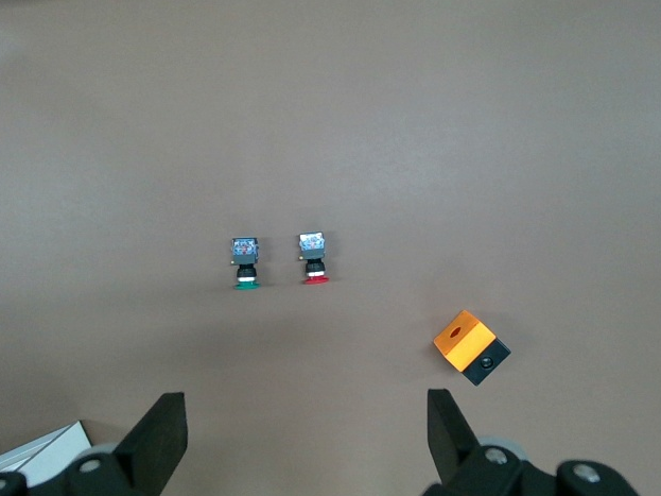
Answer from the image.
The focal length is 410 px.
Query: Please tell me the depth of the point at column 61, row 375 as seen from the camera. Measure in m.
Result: Approximately 0.675 m.
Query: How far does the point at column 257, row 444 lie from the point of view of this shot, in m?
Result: Approximately 0.681 m.
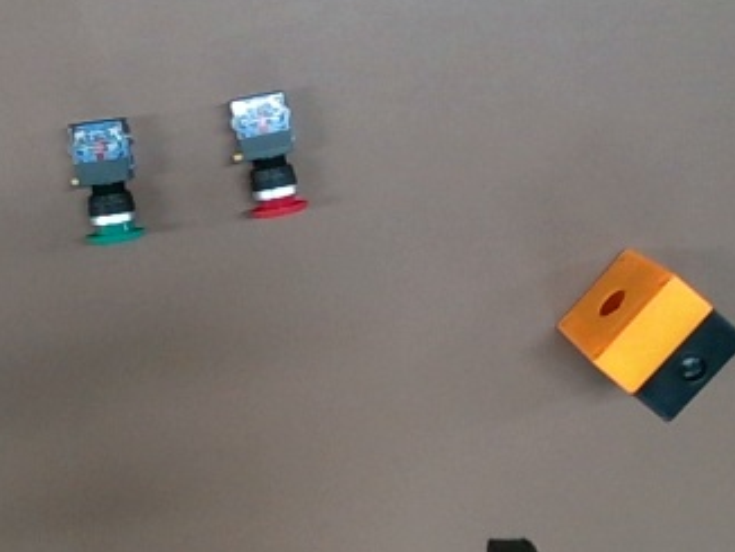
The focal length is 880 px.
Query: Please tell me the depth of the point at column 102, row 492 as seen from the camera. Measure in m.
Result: Approximately 0.624 m.
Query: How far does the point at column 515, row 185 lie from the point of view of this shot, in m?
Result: Approximately 0.593 m.
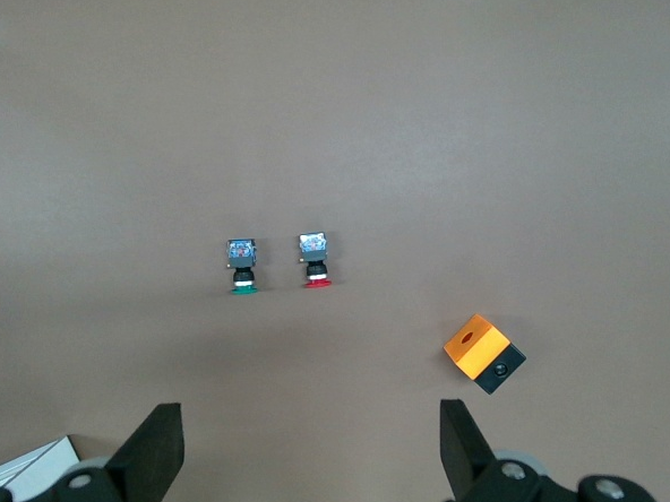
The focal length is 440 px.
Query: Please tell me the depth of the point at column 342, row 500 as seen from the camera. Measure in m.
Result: Approximately 0.687 m.
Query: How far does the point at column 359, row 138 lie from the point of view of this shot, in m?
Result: Approximately 0.630 m.
